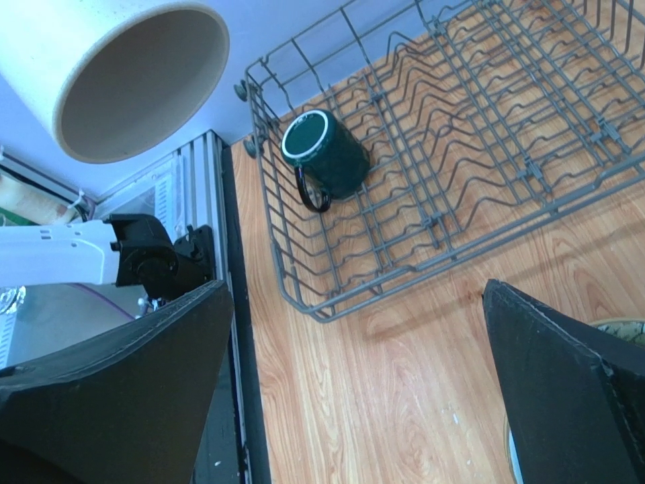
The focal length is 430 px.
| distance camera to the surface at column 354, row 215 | 0.559 metres. |
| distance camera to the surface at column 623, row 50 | 0.470 metres. |
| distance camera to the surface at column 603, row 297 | 0.380 metres. |
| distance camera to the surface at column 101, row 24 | 0.154 metres. |
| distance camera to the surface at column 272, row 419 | 0.499 metres. |
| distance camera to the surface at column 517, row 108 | 0.508 metres. |
